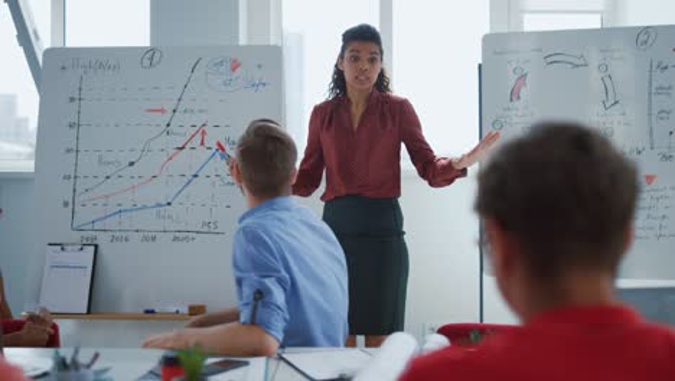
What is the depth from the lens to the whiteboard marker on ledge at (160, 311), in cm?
325.1
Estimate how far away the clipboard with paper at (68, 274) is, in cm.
326.0
